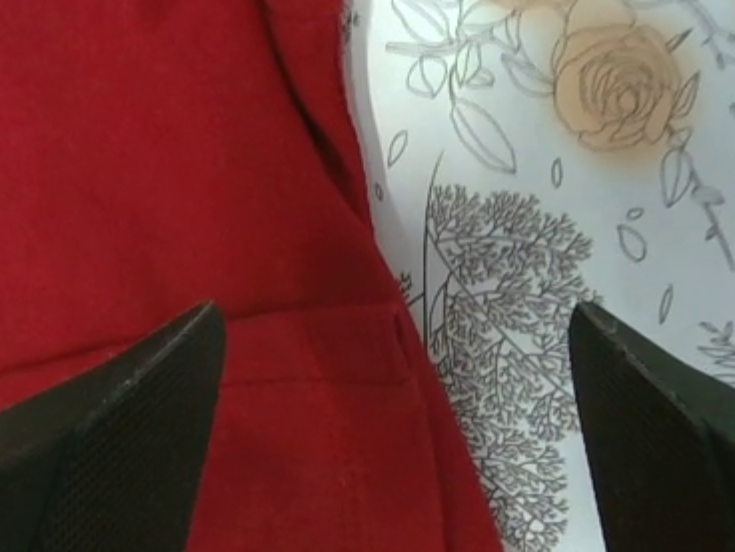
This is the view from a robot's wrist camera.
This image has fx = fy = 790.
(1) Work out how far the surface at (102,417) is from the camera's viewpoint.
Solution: Roughly 9.4cm.
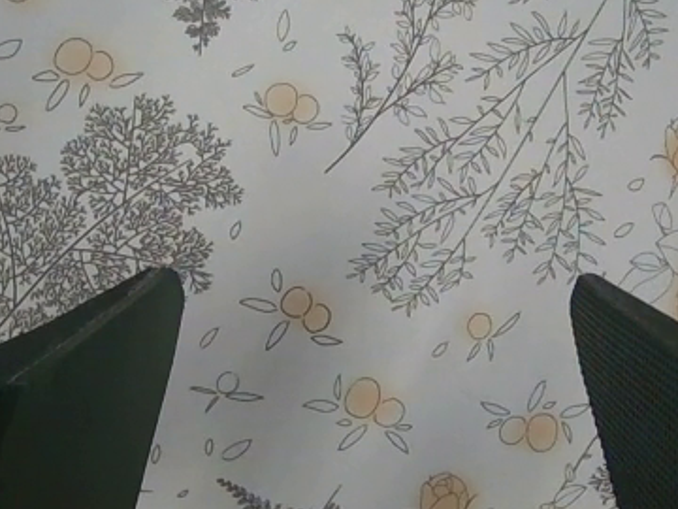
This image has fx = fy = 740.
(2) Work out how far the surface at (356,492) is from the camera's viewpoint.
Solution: Roughly 23.6cm.
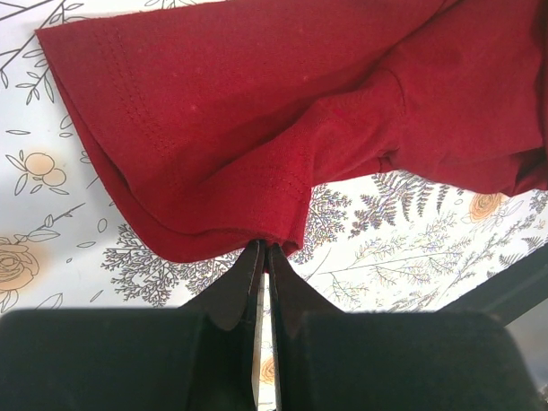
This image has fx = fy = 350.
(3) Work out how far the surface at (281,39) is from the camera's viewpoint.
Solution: Roughly 15.3cm.
